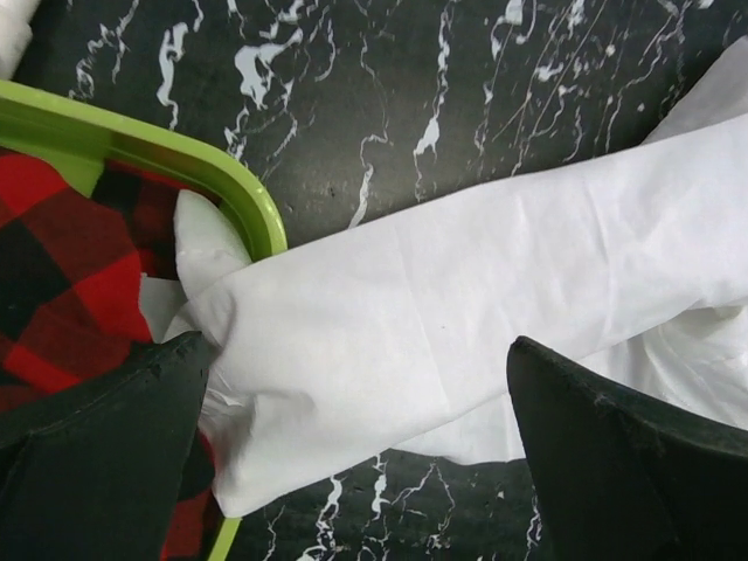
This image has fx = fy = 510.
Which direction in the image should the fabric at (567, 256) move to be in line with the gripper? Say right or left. left
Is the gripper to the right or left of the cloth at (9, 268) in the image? right
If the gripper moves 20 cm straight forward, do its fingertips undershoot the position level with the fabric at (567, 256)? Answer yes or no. No.
